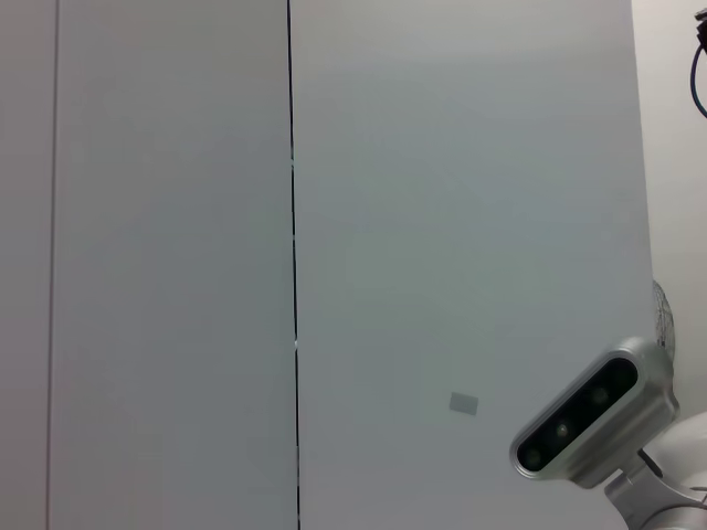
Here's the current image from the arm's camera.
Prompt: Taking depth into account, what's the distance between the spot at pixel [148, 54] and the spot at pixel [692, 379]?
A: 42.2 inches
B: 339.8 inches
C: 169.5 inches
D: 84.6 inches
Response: D

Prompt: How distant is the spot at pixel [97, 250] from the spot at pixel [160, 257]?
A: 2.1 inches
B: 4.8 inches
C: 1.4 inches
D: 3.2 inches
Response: D

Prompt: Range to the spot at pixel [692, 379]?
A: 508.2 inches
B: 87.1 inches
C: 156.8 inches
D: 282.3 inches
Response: B

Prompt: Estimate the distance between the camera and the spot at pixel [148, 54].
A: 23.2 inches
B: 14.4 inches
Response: A

